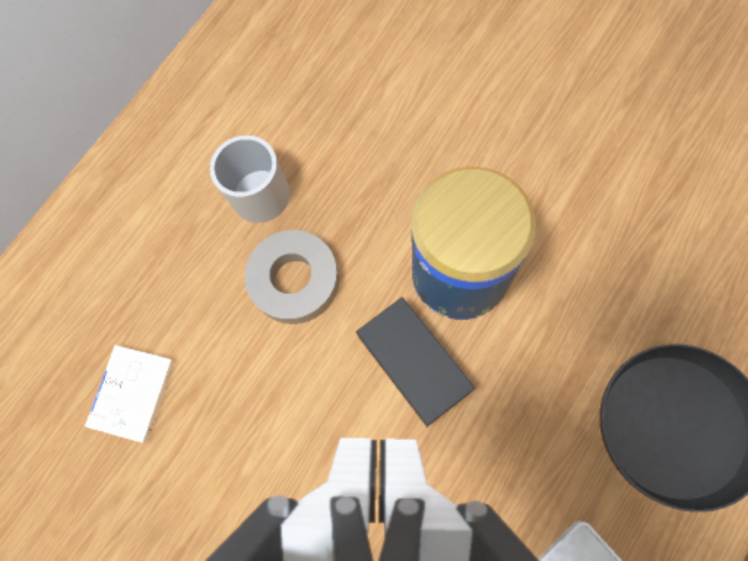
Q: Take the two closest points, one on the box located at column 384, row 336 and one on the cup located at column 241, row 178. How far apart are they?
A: around 12.0 centimetres
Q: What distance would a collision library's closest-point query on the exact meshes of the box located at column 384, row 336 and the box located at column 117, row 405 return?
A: around 14.0 centimetres
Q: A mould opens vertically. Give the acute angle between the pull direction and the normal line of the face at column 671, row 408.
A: around 0°
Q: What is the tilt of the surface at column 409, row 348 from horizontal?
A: around 0°
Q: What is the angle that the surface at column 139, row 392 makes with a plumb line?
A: around 90°
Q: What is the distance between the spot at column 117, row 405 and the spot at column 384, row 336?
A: around 20.2 centimetres
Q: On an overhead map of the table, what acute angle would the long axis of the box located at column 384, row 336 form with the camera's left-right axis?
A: around 53°
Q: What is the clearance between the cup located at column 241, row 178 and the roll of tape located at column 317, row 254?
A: around 2.0 centimetres
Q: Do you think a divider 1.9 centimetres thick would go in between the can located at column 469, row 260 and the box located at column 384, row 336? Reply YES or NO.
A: NO
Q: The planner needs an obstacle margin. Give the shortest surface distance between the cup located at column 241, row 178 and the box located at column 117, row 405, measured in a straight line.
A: around 12.3 centimetres
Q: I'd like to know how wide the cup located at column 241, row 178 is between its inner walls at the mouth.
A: around 4.3 centimetres
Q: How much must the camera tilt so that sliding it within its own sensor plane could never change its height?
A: around 17°
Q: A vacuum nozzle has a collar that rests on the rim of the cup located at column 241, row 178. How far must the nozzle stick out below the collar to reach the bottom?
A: around 5.0 centimetres
